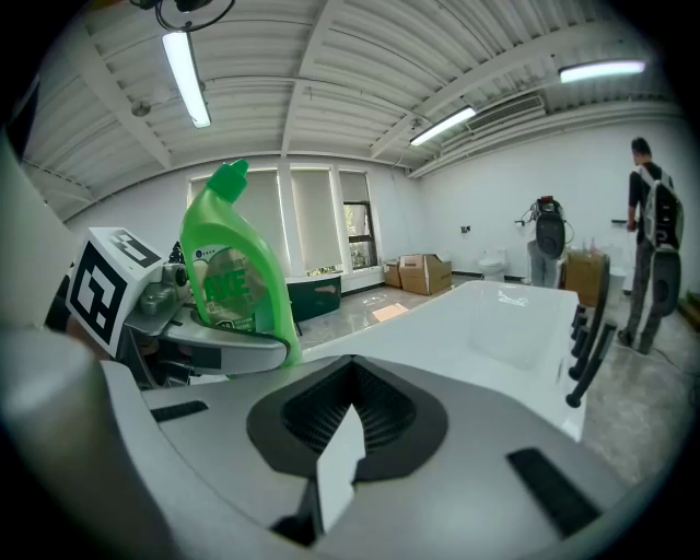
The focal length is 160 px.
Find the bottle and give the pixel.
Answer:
(232, 275)

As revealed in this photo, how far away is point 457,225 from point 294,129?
11.487ft

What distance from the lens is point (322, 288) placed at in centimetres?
228.7

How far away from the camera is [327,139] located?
2.295 m

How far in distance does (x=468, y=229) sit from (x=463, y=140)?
5.591 ft

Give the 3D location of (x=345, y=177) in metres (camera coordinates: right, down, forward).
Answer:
(-0.151, -2.022, 3.016)

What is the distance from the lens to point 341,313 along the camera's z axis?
7.551 feet

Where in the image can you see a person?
(641,273)

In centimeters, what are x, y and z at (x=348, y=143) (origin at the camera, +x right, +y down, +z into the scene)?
(-7.7, -243.7, 250.6)

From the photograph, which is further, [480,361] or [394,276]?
[394,276]

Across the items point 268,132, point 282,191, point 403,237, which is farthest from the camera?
point 403,237

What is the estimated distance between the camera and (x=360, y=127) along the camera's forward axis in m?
2.076

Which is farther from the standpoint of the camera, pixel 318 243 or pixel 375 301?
pixel 318 243

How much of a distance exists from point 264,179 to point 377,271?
8.959ft

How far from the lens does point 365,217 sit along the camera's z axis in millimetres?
3406

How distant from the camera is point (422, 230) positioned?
12.271 ft

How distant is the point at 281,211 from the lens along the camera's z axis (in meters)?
2.614

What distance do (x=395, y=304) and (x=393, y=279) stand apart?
87.3 cm

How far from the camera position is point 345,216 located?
2973 millimetres
